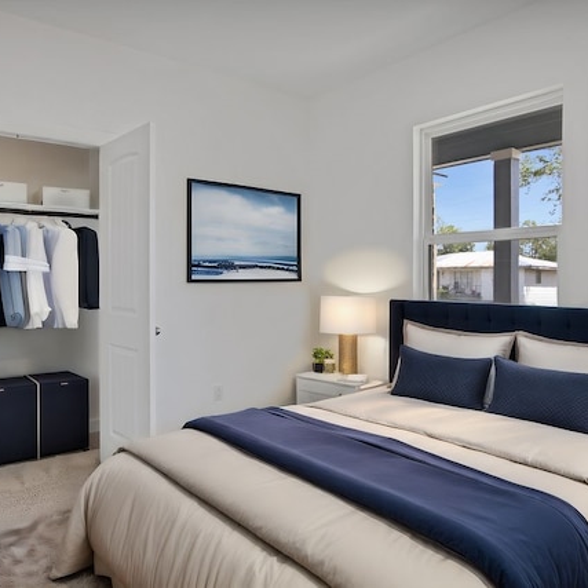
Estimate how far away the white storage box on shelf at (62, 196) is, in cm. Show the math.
Edge pixels: (40, 195), (90, 199)
True size ≈ 36.6 cm
Size in the image = √((90 − 40)² + (199 − 195)²) = 50 px
Focal length ≈ 540 px
Depth = focal length × true size / size in the image = 540 × 36.6 / 50 = 395.3 cm
